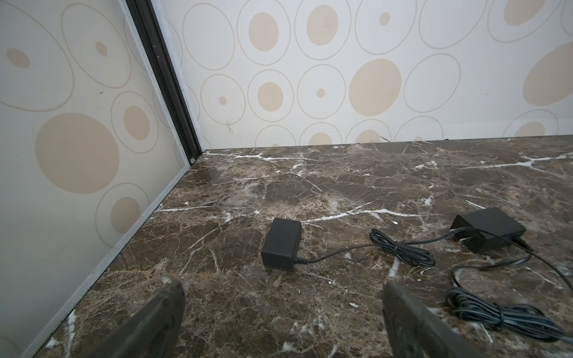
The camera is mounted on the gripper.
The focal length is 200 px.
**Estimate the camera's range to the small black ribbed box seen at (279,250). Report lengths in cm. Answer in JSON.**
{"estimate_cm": 21.5}

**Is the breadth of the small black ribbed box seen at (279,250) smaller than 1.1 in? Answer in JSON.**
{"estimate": false}

